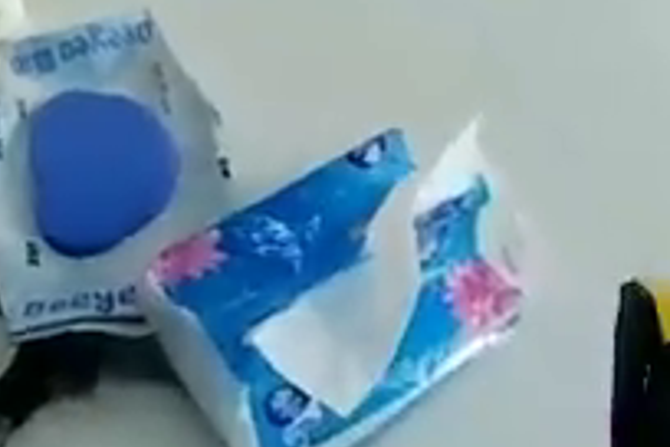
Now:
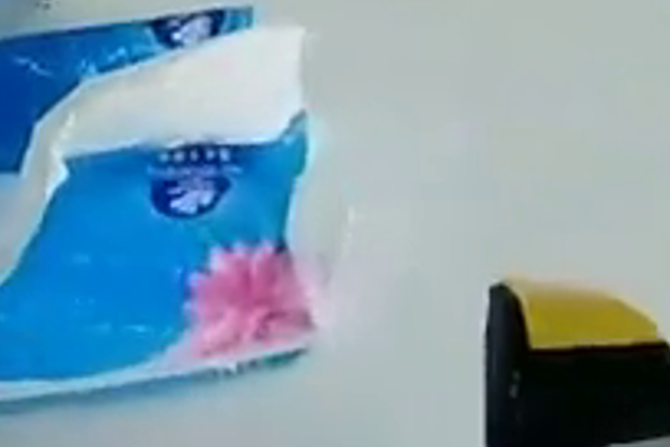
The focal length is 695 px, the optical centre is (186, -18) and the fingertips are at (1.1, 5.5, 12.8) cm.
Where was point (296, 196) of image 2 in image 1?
[480, 221]
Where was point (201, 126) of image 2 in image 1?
[446, 193]
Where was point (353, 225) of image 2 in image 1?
[521, 223]
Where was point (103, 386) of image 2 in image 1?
[430, 384]
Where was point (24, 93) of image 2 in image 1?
[276, 237]
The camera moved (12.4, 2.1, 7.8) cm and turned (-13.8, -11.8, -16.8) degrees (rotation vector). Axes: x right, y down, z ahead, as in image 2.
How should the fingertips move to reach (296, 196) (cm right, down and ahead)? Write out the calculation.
Same point in image 1: (480, 221)
Lens distortion: too large to triangulate
Depth ≈ 18.5 cm
Right of the camera ≈ 3.1 cm
Down from the camera ≈ 6.0 cm
From the fingertips = (right, down, depth) − fingertips = (3.1, 6.0, 18.5) − (1.1, 5.5, 12.8) = (2.0, 0.5, 5.7) cm
Between the fingers? no
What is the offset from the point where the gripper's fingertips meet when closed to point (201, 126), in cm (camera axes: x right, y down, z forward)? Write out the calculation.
Same point in image 1: (446, 193)
Lens distortion: large, but it mostly cancels out here
Corrected for the turn = (446, 193) rotated by (13.8, 11.8, 16.8) degrees = (549, 121)
Shift in x = 549 − 201 = 348 px
Pixels from centre = 549 − 186 = 363 px
Depth = (focal length × move right − pixels from centre × move ahead) ÷ shift = (695 × 12.4 − 363 × 7.8) ÷ 348 = (8618 − 2831.4) ÷ 348 = 5786.6 ÷ 348 = 16.6 cm
Right of the camera = (x − centre x) × depth ÷ focal length = (201 − 186) × 16.6 ÷ 695 = 0.4 cm
Down from the camera = (y − centre y) × depth ÷ focal length = (126 − (-18)) × 16.6 ÷ 695 = 3.4 cm
From the fingertips = (right, down, depth) − fingertips = (0.4, 3.4, 16.6) − (1.1, 5.5, 12.8) = (-0.7, -2.1, 3.8) cm
Between the fingers? no
